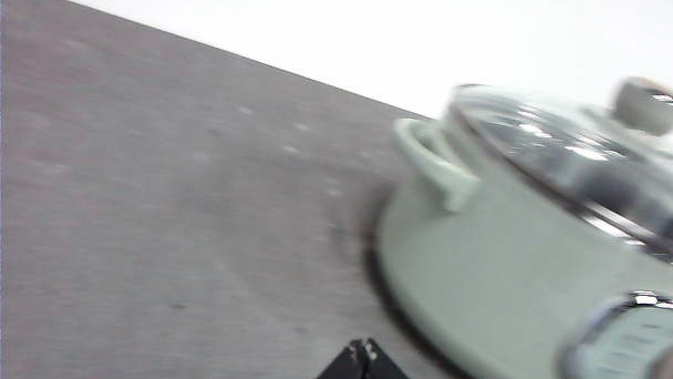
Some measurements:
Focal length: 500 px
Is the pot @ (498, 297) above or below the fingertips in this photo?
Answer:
above
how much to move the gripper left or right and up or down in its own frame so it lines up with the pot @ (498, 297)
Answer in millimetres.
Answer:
77 mm right, 51 mm down
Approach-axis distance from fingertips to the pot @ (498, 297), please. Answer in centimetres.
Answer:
14.3 cm
